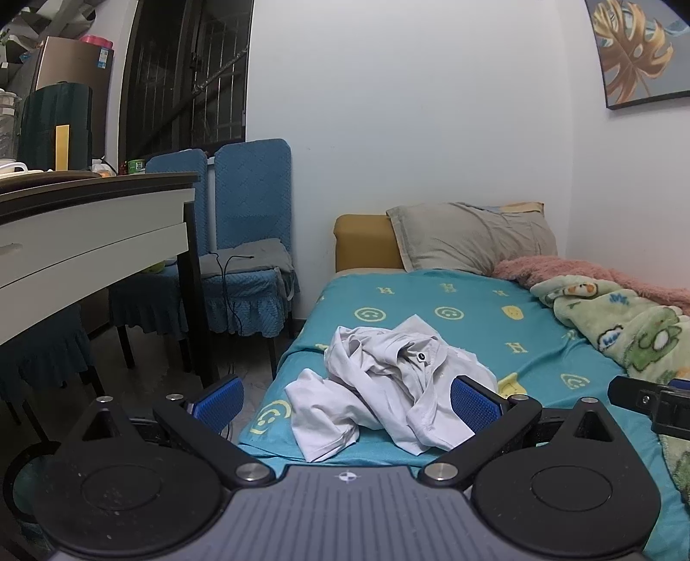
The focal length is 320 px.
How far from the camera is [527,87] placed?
3.462 feet

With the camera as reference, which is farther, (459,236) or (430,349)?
(459,236)

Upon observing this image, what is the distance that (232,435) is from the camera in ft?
2.915

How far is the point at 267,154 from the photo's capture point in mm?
1267

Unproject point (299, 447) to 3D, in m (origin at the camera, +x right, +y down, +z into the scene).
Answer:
(-0.063, 0.183, 0.364)

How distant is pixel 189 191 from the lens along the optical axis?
0.679 m

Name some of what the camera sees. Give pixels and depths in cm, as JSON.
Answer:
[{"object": "teal bedsheet", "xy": [539, 345], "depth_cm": 62.2}, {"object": "crumpled white shirt", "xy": [388, 393], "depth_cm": 38.4}]

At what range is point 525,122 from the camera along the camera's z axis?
1117mm

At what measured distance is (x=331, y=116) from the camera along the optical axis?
3.975ft

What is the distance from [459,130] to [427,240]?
546 millimetres

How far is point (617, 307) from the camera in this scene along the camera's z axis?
1.960ft

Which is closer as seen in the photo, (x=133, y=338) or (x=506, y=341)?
(x=506, y=341)

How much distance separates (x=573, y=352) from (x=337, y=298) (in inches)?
24.87

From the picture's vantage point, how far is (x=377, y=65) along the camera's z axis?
1.110m

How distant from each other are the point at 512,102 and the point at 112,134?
219.9 centimetres

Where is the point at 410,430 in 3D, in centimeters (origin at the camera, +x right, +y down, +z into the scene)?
(7.1, 15.2, 34.8)

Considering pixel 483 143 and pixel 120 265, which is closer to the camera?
pixel 120 265

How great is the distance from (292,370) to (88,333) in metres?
1.515
